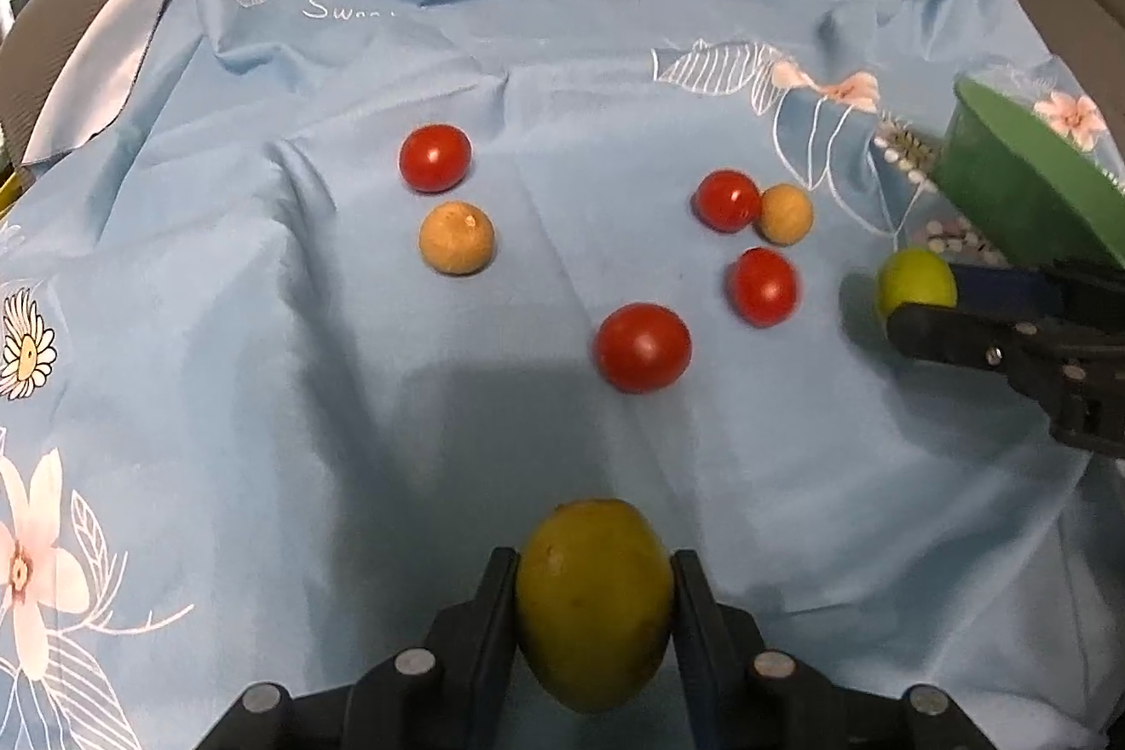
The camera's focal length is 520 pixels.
If a horizontal line swept down the image from its top edge, which would it touch first, the yellow-green fruit at <592, 585> or the red tomato at <644, 339>? -> the red tomato
Which would a lidar pulse from the camera bounce back from later: the yellow-green fruit at <592, 585> or the red tomato at <644, 339>? -> the red tomato
